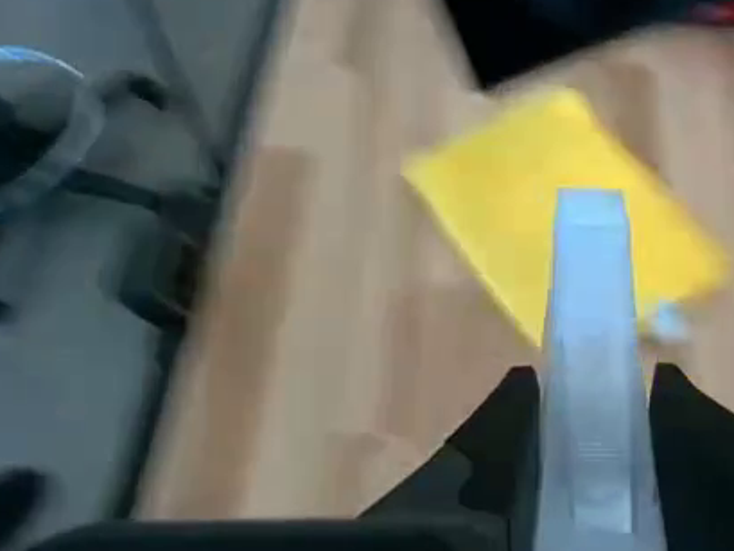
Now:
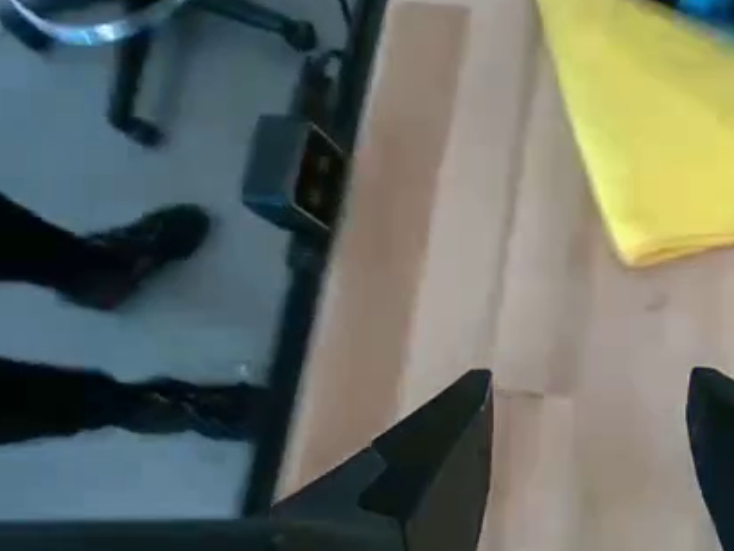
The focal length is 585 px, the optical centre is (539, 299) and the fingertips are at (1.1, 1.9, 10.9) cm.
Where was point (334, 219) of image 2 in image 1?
[196, 313]
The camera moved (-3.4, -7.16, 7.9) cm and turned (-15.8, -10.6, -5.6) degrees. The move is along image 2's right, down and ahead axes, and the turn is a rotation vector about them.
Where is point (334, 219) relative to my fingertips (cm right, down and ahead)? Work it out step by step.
In image 1: (196, 313)
Lens distortion: small
Corrected for the turn = (196, 313) rotated by (15.8, 10.6, 5.6) degrees = (327, 127)
Shift in y = 127 − 219 = -92 px
Pixels from centre = 127 − 299 = -172 px
Depth = (focal length × move down − pixels from centre × move ahead) / shift = (585 × (-7.16) − (-172) × 7.9) / (-92) = (-4188.6 − (-1358.8)) / (-92) = -2829.8 / (-92) = 30.8 cm
Right of the camera = (x − centre x) × depth / focal length = (334 − 539) × 30.8 / 585 = -10.8 cm
Down from the camera = (y − centre y) × depth / focal length = (219 − 299) × 30.8 / 585 = -4.2 cm
From the fingertips = (right, down, depth) − fingertips = (-10.8, -4.2, 30.8) − (1.1, 1.9, 10.9) = (-11.9, -6.1, 19.9) cm
Is that point where the fingertips would close? no
